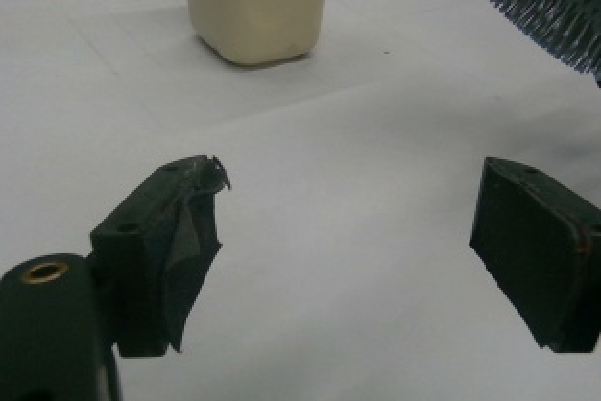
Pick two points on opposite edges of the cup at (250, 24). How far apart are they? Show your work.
Real size ≈ 9.2 cm
Edges: (192, 24), (319, 24)
Size in pixels = 319 − 192 = 127 px
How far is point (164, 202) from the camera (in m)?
0.084
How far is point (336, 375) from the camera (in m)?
0.149
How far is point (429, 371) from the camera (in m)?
0.155
